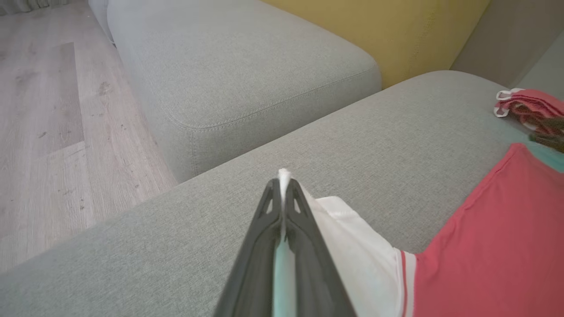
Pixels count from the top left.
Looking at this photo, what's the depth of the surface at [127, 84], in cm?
Roughly 105.2 centimetres.
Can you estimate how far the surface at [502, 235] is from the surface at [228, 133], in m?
Just about 0.380 metres.
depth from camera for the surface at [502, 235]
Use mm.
That's 195 millimetres.
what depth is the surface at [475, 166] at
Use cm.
Somewhere near 25.5 centimetres.
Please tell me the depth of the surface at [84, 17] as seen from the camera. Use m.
Depth: 1.757 metres.
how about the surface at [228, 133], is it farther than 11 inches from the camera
yep
